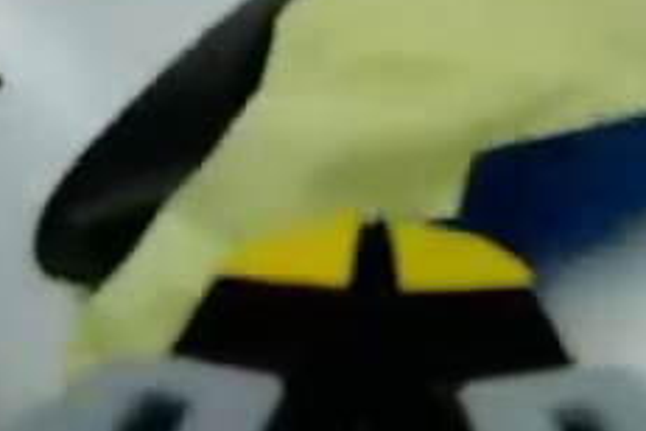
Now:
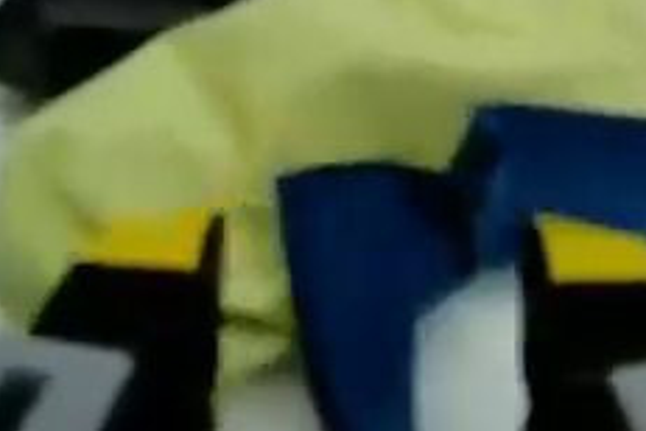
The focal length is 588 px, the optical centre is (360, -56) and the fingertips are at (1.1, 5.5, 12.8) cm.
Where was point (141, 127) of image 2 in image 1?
[163, 292]
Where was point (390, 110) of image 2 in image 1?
[386, 191]
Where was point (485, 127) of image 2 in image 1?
[480, 174]
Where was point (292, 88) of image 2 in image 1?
[291, 206]
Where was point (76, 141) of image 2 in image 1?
[112, 322]
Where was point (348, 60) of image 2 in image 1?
[333, 159]
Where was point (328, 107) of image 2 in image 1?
[329, 211]
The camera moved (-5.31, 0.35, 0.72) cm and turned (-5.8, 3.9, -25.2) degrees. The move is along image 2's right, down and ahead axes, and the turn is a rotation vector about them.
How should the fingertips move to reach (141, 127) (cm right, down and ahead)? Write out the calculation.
Same point in image 1: (163, 292)
Lens distortion: too large to triangulate
Estimated depth ≈ 16.4 cm
Right of the camera ≈ -6.7 cm
Down from the camera ≈ 5.6 cm
From the fingertips = (right, down, depth) − fingertips = (-6.7, 5.6, 16.4) − (1.1, 5.5, 12.8) = (-7.8, 0.1, 3.6) cm
Between the fingers? no
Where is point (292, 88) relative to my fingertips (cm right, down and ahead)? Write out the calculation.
Same point in image 1: (291, 206)
Lens distortion: too large to triangulate
Estimated depth ≈ 17.7 cm
Right of the camera = (x − centre x) × depth ÷ focal length = (292 − 360) × 17.7 ÷ 588 = -2.0 cm
Down from the camera = (y − centre y) × depth ÷ focal length = (88 − (-56)) × 17.7 ÷ 588 = 4.3 cm
From the fingertips = (right, down, depth) − fingertips = (-2.0, 4.3, 17.7) − (1.1, 5.5, 12.8) = (-3.1, -1.2, 4.9) cm
Between the fingers? no
